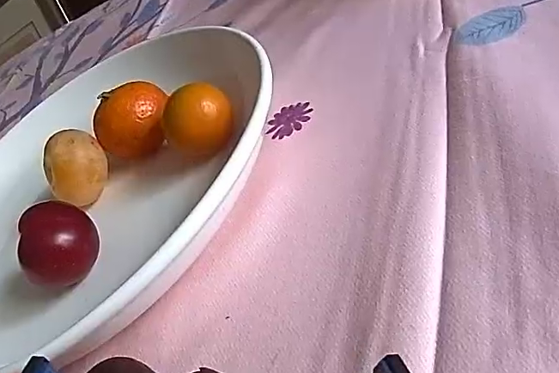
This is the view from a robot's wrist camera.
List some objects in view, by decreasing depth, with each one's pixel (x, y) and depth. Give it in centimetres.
orange citrus fruit: [127, 118], 27.5 cm
yellow round fruit: [75, 165], 27.1 cm
orange citrus fruit: [197, 118], 24.3 cm

